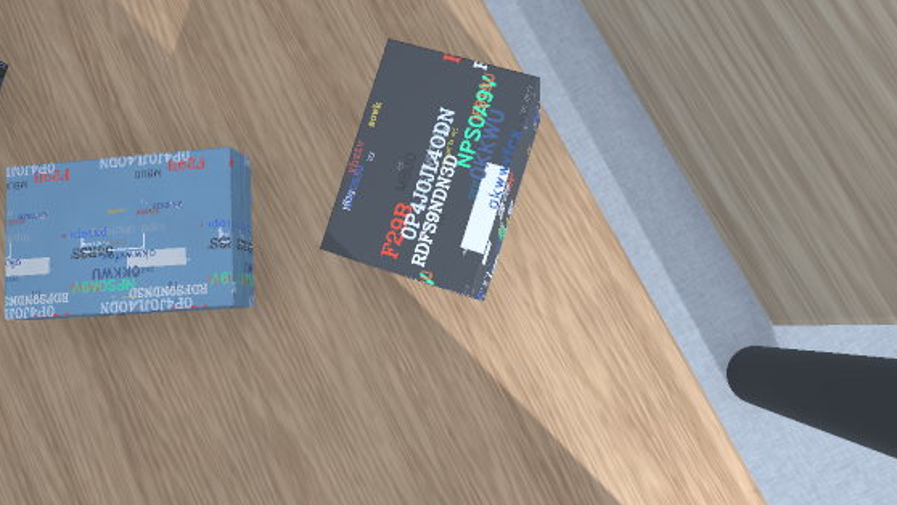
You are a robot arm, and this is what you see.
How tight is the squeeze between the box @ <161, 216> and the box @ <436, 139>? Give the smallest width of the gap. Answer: roughly 2.6 inches
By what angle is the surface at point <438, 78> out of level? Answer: roughly 0°
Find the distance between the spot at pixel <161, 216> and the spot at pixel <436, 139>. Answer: roughly 7.1 inches
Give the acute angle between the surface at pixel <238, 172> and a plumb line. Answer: roughly 0°
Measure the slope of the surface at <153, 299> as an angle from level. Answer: roughly 1°
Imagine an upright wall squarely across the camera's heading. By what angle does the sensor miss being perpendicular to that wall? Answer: roughly 8°
